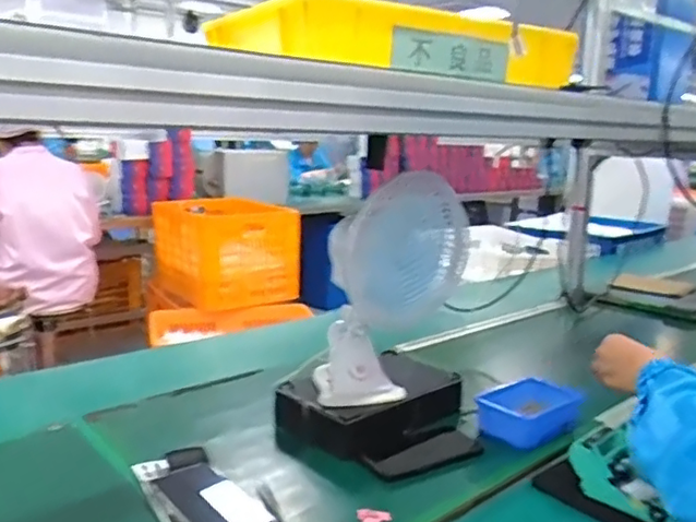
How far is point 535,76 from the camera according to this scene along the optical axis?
2.853 feet

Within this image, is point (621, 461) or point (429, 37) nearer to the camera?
point (429, 37)

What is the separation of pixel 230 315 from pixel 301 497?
185.8cm

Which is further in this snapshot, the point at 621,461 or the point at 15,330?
the point at 15,330

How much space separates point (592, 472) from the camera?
0.761 metres

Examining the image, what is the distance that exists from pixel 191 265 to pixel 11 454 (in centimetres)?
178.5

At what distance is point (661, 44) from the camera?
2.298 m

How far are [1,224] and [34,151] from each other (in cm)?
29.3

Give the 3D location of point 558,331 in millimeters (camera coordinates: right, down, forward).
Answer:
(570, 191, 1761)

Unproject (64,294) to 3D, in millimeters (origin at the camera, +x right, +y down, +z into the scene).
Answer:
(-1031, 121, 2366)

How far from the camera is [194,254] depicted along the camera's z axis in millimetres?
2638

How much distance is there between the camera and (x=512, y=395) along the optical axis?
38.52 inches

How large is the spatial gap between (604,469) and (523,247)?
1.768 metres

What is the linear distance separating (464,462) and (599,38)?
99.7 centimetres

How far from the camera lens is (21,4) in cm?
249.6

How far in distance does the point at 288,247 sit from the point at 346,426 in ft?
6.364

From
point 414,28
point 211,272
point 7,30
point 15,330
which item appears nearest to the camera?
point 7,30

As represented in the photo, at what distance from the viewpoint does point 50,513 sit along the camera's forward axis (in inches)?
29.78

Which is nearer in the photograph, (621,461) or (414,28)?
(414,28)

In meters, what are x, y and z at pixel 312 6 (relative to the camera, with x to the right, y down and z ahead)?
(-0.035, -0.253, 0.646)

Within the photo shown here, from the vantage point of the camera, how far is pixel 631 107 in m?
0.853

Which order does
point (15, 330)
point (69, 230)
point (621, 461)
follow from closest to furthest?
point (621, 461)
point (15, 330)
point (69, 230)

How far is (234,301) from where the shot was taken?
8.312 ft
